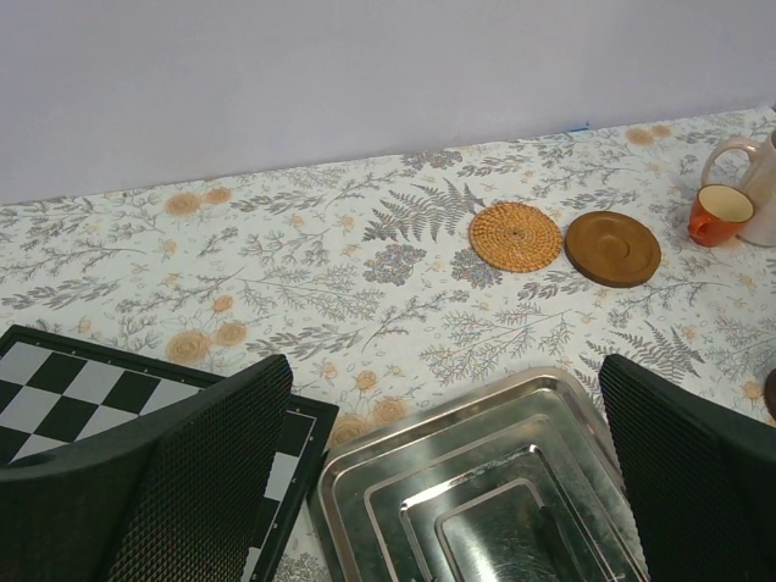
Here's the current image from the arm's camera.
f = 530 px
### Viewed in portrait after a clockwise quarter-turn, does the smooth brown coaster at pixel 613,248 lie toward the top or bottom?
bottom

### Which side of centre would the woven coaster at pixel 514,234 appear on in a copy of this photo wrongly mirrored left-to-right twice, right or left?
right

